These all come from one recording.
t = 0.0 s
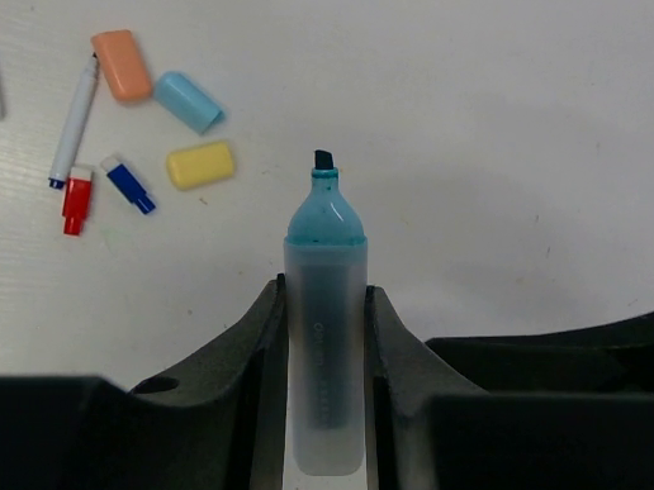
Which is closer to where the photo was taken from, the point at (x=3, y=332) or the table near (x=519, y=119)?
The point at (x=3, y=332).

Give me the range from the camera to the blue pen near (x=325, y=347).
About 9.7 centimeters.

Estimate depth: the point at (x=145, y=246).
About 32.8 centimeters.

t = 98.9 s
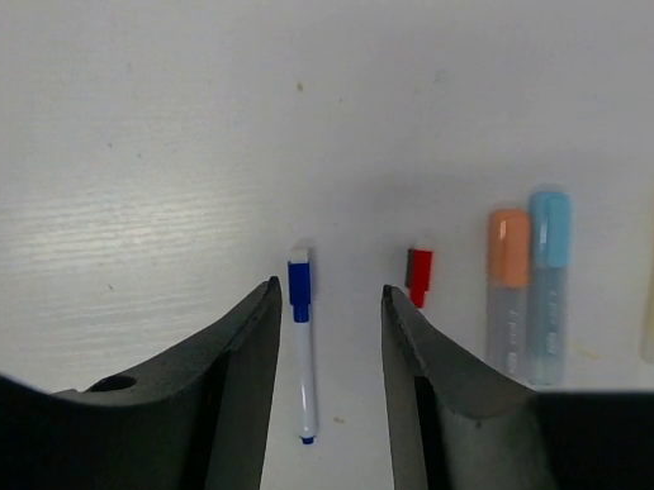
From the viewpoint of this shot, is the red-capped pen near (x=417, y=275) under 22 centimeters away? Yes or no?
No.

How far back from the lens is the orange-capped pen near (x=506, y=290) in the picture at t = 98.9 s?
About 29.1 centimeters.

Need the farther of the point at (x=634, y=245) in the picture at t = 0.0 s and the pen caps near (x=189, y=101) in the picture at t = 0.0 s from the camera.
The point at (x=634, y=245) in the picture at t = 0.0 s.

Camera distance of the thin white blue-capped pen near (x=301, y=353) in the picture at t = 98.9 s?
About 28.8 centimeters.

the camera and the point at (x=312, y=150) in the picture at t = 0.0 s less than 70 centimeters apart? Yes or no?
Yes.

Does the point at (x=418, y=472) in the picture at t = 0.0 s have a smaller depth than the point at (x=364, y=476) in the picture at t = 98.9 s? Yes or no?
Yes.

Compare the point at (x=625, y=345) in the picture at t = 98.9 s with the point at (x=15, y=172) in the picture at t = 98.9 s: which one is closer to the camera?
The point at (x=15, y=172) in the picture at t = 98.9 s.

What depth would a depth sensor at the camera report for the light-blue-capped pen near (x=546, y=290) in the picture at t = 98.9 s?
About 29.4 centimeters.

